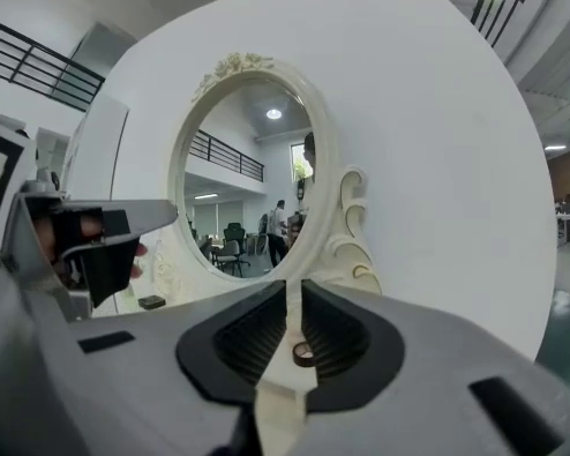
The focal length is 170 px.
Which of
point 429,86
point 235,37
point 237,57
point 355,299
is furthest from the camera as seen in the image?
point 235,37

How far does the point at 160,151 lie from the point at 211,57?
1.420 ft

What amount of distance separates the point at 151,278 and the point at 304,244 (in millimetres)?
565

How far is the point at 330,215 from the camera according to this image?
30.5 centimetres

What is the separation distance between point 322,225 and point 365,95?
1.048ft

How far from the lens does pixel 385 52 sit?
10.86 inches

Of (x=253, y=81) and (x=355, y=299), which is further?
(x=253, y=81)

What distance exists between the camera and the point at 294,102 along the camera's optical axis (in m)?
0.35

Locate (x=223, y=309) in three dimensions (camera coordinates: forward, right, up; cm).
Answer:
(7.8, -2.9, -3.9)

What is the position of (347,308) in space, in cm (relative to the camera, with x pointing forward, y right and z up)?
(7.8, 2.9, -3.9)

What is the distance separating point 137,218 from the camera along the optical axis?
0.11 metres

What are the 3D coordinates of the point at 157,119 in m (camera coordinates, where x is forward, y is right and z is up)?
(0.572, -0.574, 0.454)

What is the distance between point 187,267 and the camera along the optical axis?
0.46 meters

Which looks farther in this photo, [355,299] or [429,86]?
[429,86]

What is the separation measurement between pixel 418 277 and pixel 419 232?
0.311 ft

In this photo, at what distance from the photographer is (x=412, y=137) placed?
0.29 meters

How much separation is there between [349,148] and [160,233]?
592mm

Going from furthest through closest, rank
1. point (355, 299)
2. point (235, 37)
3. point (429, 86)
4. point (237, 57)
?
point (235, 37) > point (237, 57) > point (429, 86) > point (355, 299)

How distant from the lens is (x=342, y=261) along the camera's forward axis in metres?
0.32

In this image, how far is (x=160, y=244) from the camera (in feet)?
1.64

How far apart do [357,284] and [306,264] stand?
102 mm

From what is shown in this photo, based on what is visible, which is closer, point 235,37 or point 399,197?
point 399,197

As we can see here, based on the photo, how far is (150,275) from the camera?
53.4 centimetres
